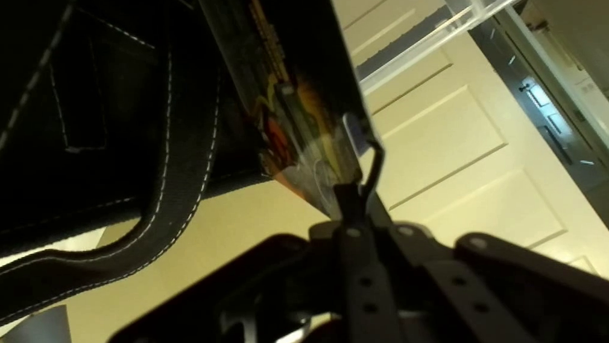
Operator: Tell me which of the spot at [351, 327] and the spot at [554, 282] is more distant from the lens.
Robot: The spot at [554, 282].
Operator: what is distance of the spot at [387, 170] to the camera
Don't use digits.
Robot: One hundred sixty-six centimetres.
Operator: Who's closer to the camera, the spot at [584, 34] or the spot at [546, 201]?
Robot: The spot at [546, 201].
